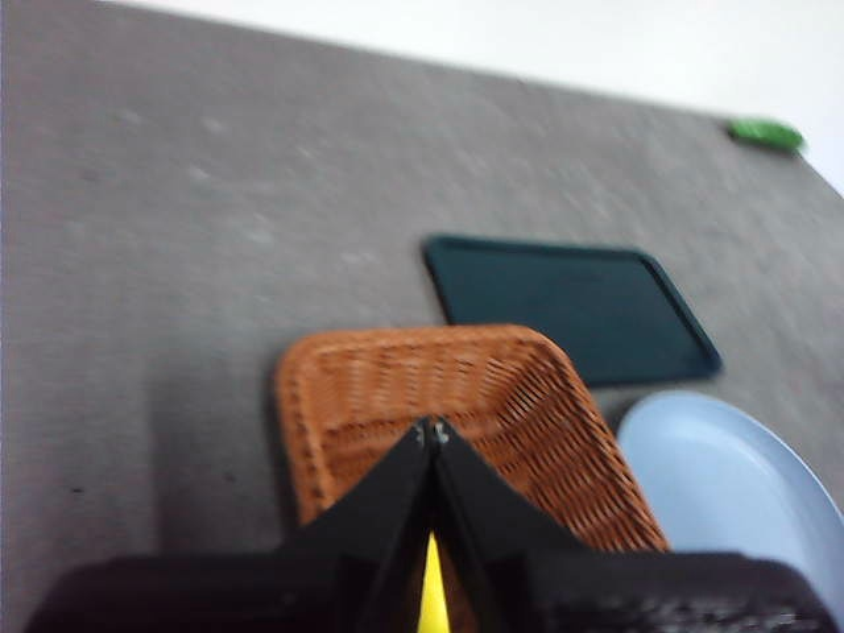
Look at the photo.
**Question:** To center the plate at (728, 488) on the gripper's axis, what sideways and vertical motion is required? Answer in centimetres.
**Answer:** right by 23.2, down by 21.9

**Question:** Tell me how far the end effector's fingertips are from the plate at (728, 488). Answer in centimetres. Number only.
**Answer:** 42.4

